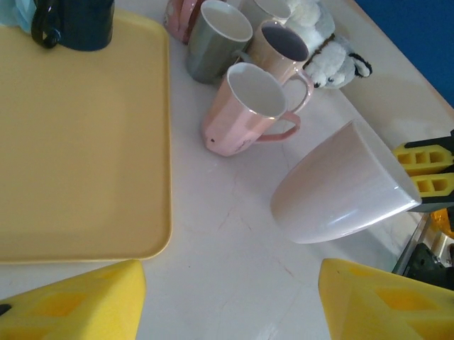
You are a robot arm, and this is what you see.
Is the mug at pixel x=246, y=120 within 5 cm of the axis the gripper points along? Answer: yes
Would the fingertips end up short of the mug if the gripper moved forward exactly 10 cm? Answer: yes
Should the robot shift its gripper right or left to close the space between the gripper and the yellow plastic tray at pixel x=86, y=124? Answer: left
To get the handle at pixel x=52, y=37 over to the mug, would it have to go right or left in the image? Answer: right
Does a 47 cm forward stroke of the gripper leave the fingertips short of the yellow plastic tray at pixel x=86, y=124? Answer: no
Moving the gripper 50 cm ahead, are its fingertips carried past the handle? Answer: yes
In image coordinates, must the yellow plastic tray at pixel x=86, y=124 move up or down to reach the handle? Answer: up
